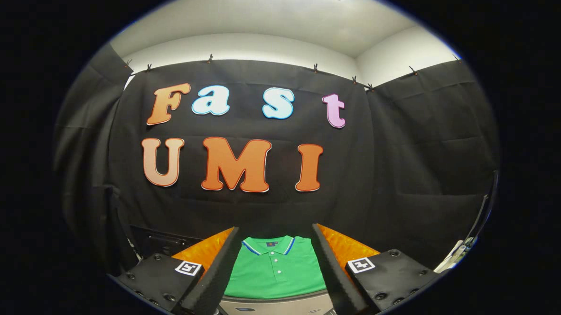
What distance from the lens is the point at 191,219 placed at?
2.283ft

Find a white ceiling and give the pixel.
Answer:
[272, 17]

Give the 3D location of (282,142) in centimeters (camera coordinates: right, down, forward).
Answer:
(1.2, -9.6, 88.1)

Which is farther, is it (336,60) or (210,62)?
(336,60)

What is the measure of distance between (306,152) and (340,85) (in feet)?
2.572

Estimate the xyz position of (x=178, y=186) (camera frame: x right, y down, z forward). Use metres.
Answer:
(-0.554, 0.173, 0.705)

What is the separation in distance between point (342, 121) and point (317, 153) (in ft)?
1.201

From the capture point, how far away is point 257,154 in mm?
831

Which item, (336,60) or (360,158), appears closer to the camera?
(360,158)

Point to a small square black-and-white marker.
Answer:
[188,268]

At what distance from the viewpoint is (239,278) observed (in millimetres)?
271

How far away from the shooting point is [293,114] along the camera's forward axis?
0.940m

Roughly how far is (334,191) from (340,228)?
321mm

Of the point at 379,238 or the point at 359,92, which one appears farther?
the point at 359,92

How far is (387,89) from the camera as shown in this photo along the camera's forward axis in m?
0.981

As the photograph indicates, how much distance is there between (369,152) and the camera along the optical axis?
3.481 feet

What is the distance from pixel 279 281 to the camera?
0.274 m

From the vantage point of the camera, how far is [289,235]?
81.9cm

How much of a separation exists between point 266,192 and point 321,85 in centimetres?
96.0
